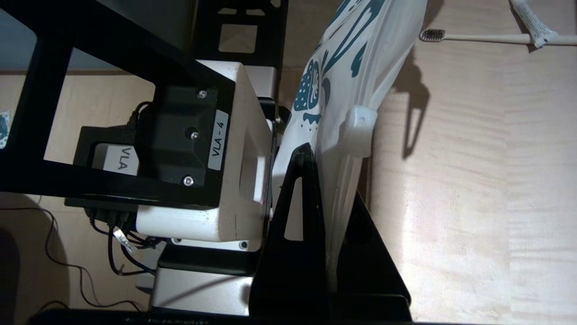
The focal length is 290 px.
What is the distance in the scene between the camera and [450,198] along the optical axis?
1.006 feet

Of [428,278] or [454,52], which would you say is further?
[454,52]

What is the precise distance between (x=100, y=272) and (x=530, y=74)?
4.445ft

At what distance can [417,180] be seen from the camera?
12.40 inches

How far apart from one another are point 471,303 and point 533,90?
23.9 centimetres

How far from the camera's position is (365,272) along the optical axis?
0.074 metres

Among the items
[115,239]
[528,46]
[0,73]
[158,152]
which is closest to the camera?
[158,152]

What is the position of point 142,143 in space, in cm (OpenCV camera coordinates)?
(-9.6, -1.2, 18.7)

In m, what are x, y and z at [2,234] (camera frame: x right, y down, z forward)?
(-1.188, 0.298, 1.186)

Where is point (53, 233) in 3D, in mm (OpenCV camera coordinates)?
(-960, 287, 1160)

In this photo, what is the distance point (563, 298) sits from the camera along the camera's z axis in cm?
27.7

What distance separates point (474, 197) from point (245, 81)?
0.856 feet

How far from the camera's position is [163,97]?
19.5 cm

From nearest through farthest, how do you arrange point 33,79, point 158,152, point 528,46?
point 33,79 → point 158,152 → point 528,46

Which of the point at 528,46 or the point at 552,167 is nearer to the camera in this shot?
the point at 552,167

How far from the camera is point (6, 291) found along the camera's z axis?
1.122m

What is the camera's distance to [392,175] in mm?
323

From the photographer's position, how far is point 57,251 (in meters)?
1.138

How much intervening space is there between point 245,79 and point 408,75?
20.3 centimetres

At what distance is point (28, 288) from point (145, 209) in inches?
54.30

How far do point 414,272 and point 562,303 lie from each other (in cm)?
13.6

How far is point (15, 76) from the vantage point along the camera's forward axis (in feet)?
4.396

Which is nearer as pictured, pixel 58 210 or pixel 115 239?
pixel 115 239
